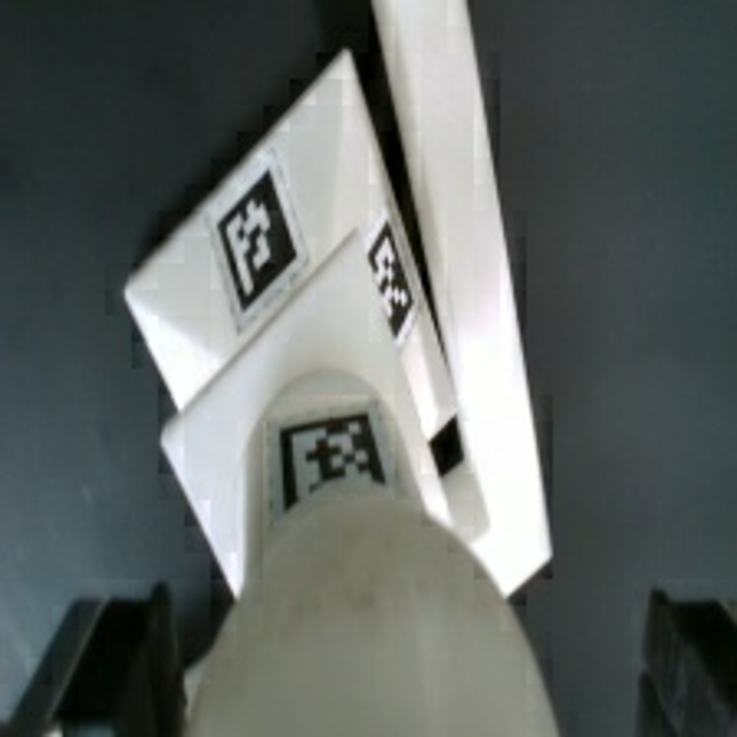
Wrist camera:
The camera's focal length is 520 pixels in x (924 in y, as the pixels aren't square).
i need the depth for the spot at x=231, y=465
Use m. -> 0.124 m.
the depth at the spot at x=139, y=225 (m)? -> 0.174 m.
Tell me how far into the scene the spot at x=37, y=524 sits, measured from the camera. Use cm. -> 18.9 cm.
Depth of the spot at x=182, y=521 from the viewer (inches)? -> 7.9 in.
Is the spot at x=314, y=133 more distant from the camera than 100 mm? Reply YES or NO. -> YES.
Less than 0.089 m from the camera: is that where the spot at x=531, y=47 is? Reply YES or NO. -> NO.
